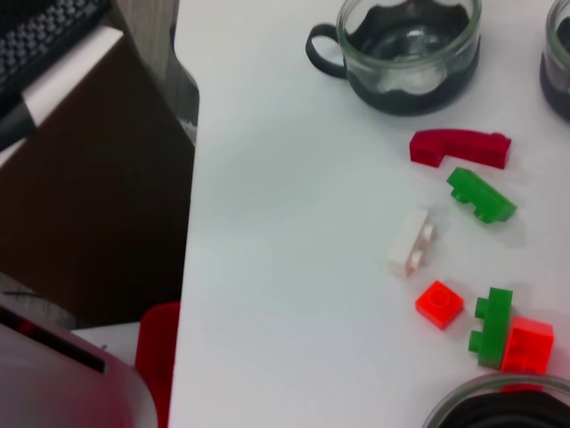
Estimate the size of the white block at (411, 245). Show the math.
Physical size ≈ 3.4 cm
Opposite edges: (397, 274), (428, 213)
Size in pixels = √((428 − 397)² + (274 − 213)²) = 68 px
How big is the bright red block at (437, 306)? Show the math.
Physical size ≈ 1.6 cm
Opposite edges: (428, 318), (451, 291)
Size in pixels = √((451 − 428)² + (318 − 291)²) = 35 px
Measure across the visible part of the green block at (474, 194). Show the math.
Physical size ≈ 3.4 cm
Opposite edges: (450, 175), (506, 219)
Size in pixels = √((506 − 450)² + (219 − 175)²) = 71 px
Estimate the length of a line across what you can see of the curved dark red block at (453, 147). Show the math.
Physical size ≈ 4.9 cm
Opposite edges: (410, 147), (508, 149)
Size in pixels = √((508 − 410)² + (149 − 147)²) = 98 px
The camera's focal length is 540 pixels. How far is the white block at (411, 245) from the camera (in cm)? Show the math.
Depth = focal length × physical size ÷ size in pixels = 540 × 3.4 ÷ 68 = 27.0 cm
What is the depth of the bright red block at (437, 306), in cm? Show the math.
Depth = focal length × physical size ÷ size in pixels = 540 × 1.6 ÷ 35 = 24.7 cm
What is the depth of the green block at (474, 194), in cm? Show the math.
Depth = focal length × physical size ÷ size in pixels = 540 × 3.4 ÷ 71 = 25.9 cm
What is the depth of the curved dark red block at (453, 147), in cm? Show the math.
Depth = focal length × physical size ÷ size in pixels = 540 × 4.9 ÷ 98 = 27.0 cm
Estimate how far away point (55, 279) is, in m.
0.83
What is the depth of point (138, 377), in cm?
71.8
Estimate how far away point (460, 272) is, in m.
0.26
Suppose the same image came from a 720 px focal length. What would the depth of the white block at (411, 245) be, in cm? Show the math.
Depth = focal length × physical size ÷ size in pixels = 720 × 3.4 ÷ 68 = 36.0 cm
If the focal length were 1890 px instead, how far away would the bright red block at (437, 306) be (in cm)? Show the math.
Depth = focal length × physical size ÷ size in pixels = 1890 × 1.6 ÷ 35 = 86.4 cm
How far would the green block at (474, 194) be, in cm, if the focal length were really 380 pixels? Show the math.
Depth = focal length × physical size ÷ size in pixels = 380 × 3.4 ÷ 71 = 18.2 cm
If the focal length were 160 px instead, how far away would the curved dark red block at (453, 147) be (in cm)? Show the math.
Depth = focal length × physical size ÷ size in pixels = 160 × 4.9 ÷ 98 = 8.0 cm
